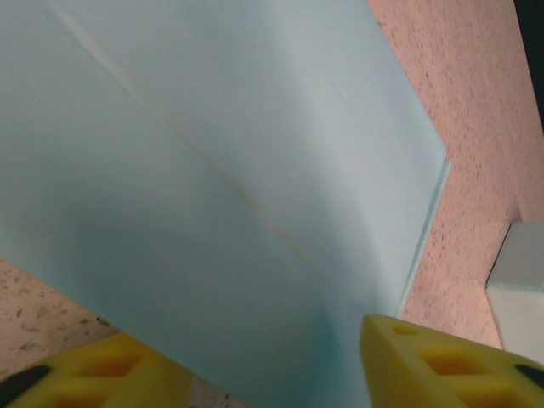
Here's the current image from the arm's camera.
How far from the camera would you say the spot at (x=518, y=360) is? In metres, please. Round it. 0.06 metres
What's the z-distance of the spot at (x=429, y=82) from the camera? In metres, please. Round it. 0.25 metres
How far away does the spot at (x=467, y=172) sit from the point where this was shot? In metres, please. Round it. 0.28 metres
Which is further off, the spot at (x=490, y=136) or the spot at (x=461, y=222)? The spot at (x=490, y=136)
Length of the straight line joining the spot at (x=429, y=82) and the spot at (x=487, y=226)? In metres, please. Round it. 0.15 metres
